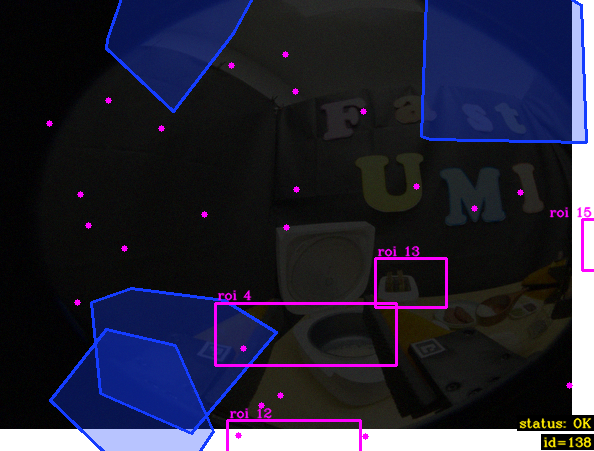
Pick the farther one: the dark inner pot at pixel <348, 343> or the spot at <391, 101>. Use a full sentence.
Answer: Depth comparison of the dark inner pot at pixel <348, 343> and the spot at <391, 101>: the farther is the spot at <391, 101>.
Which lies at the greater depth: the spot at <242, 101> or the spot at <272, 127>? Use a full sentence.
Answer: Depth comparison of the spot at <242, 101> and the spot at <272, 127>: the farther is the spot at <272, 127>.
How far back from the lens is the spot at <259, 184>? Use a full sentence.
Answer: In this image, the depth of the spot at <259, 184> is roughly 109.8 cm.
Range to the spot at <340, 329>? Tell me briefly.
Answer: The depth at the spot at <340, 329> is 42.6 cm.
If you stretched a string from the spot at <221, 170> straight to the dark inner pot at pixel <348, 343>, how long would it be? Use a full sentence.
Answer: Between the spot at <221, 170> and the dark inner pot at pixel <348, 343>, the distance is 95.1 cm.
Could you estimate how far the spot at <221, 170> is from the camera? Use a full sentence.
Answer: The spot at <221, 170> lies at roughly 88.8 cm from the camera.
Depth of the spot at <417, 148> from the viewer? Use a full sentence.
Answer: The camera is separated from the spot at <417, 148> by 72.8 cm.
